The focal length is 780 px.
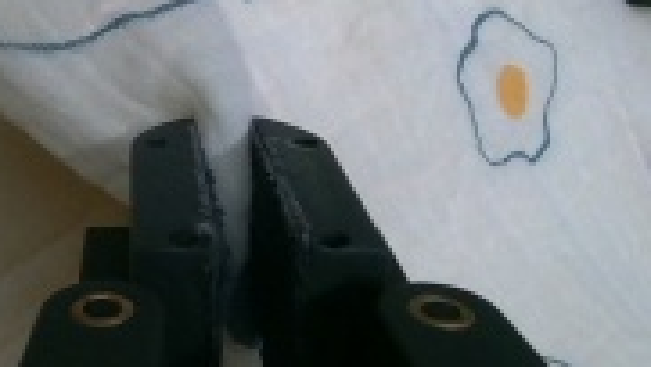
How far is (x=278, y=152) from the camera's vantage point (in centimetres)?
9.2

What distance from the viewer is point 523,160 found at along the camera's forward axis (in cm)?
14.8

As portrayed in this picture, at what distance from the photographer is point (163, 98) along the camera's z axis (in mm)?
95

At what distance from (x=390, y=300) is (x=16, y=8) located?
0.05m

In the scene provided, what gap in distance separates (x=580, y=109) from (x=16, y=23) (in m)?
0.11

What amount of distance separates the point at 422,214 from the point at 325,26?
0.108ft

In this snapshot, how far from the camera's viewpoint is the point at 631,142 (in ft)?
0.57

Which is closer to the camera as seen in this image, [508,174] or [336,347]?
[336,347]

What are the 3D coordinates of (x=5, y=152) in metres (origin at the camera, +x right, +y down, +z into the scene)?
(-0.060, -0.006, 0.139)

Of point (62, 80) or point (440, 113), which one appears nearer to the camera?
point (62, 80)

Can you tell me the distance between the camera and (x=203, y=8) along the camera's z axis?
97 millimetres

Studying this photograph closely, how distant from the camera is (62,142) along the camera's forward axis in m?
0.10

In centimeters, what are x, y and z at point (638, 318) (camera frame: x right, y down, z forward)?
(5.6, 2.5, 16.2)

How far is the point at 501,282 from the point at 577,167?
0.03 meters

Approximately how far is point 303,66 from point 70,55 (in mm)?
37

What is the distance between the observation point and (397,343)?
0.226ft

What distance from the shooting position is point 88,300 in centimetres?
6.8

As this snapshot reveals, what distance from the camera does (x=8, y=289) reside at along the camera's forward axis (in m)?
0.13

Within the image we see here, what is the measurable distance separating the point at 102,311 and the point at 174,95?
36 mm

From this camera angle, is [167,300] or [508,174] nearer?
[167,300]

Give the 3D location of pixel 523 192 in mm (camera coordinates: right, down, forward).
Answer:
(33, 1, 146)
